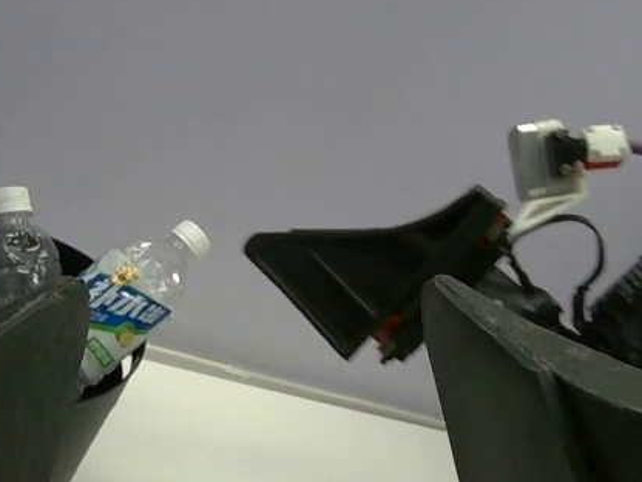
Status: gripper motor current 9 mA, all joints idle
Q: Along the viewing direction, how far away is the spot at x=73, y=359?
A: About 139mm.
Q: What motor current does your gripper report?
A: 9 mA
Q: depth check: the spot at x=520, y=376 beyond the white cap at x=10, y=200?
A: No.
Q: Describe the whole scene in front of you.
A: My dark gripper fingers frame the view from the lower left and lower right. On the left, clear plastic bottles with white caps stick out of a dark container, and one has a blue, white and green label. On the right is a black device with wide, tapered jaws, a silver part and cables, all against a plain grey background above a pale surface.
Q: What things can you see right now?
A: I can see two clear plastic bottles with white caps, a dark round container, a black gripper-like device with a small silver camera-like part and cables, and dark gripper fingers at the edges.
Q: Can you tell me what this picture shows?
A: It shows plastic bottles in a dark container on the left and a black robotic-looking device with cables on the right, seen between dark gripper fingers.
Q: Which sits closer to the camera, the spot at x=395, y=84 or the spot at x=45, y=19, in this frame?
A: The spot at x=45, y=19.
Q: depth from camera for the spot at x=250, y=203
A: About 775mm.
